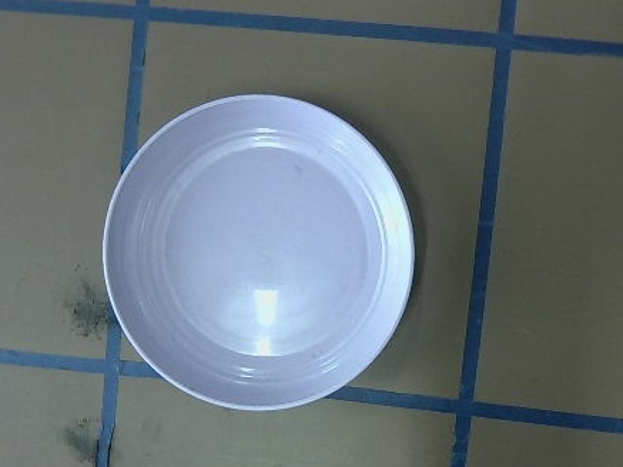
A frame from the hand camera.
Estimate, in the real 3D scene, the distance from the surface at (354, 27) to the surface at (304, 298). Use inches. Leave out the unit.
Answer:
7.1
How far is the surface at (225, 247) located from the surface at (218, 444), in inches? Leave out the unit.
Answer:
5.3
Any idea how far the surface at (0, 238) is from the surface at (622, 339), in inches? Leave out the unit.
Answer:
16.7
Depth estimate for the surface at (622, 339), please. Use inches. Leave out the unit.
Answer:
16.1
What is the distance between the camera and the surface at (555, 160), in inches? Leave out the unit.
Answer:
16.4
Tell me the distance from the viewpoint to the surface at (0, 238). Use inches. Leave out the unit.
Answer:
18.7
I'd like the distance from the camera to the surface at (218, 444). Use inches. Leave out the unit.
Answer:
17.6
